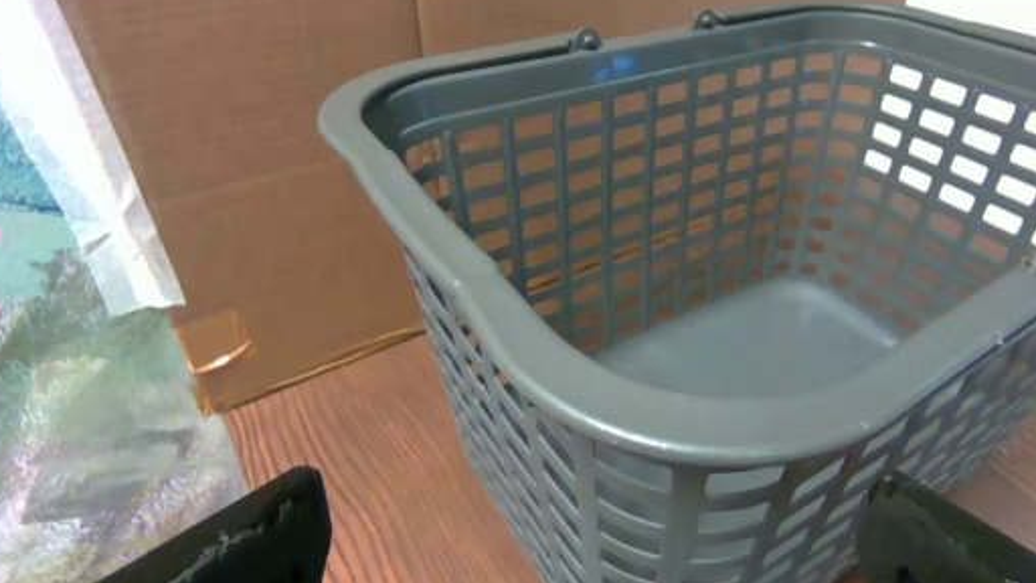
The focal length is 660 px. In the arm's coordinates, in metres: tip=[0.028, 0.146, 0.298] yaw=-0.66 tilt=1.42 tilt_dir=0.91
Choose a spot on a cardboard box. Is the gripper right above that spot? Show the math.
Cardboard box: pixel (235, 7)
Going straight down, the gripper lands: below the image
Gap right in the image ≈ -0.209 m
Gap up in the image ≈ 0.346 m
Image right, in the arm's axes = (cos(yaw), sin(yaw)) = (cos(-0.66), sin(-0.66)) = (0.790, -0.613)
Image up, in the arm's axes = (-sin(yaw), cos(yaw)) = (0.613, 0.790)
Move = gap right * image right + gap up * image up = -0.209 * (0.790, -0.613) + 0.346 * (0.613, 0.790) = (0.047, 0.401) m
New position = tip + move = (0.028, 0.146) + (0.047, 0.401) = (0.075, 0.547) m
Distance to move = sqrt(0.047^2 + 0.401^2) = 0.404 m
Lined up (within 0.02 m)? 0.404 >= 0.02, so no
